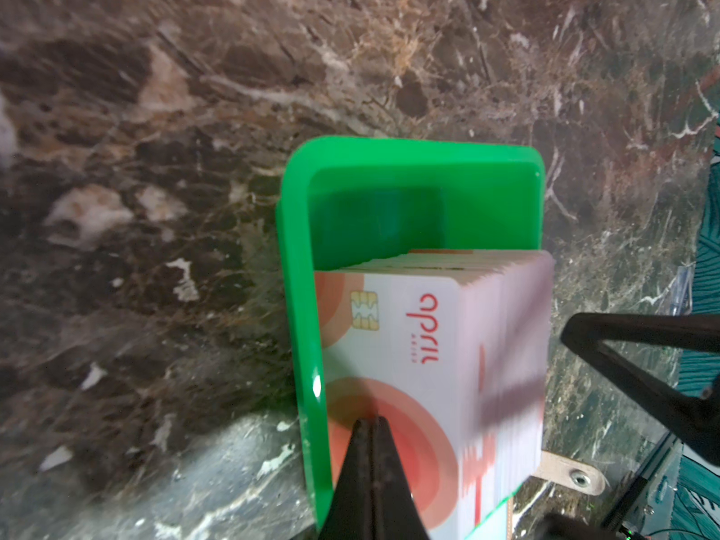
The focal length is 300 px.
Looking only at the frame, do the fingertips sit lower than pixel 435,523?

no

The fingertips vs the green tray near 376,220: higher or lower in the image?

lower

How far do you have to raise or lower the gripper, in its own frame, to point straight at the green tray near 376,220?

up by 1.9 inches

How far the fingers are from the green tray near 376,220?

approximately 2.8 inches

